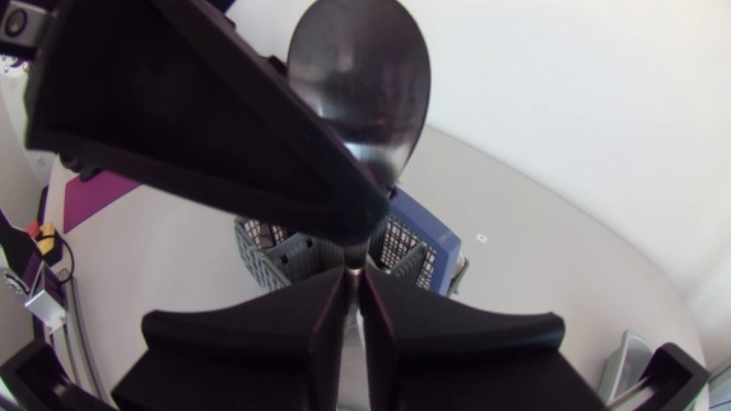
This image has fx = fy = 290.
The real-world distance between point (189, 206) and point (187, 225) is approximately 5.1 centimeters.
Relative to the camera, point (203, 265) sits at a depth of 38.6 centimeters.
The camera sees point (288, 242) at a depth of 29.8 centimeters.
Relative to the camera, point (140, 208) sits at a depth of 45.5 centimeters.
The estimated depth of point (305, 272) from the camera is 32.9 centimeters.
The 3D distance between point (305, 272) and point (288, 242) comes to 5.1 centimeters.
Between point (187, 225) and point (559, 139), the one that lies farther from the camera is point (559, 139).
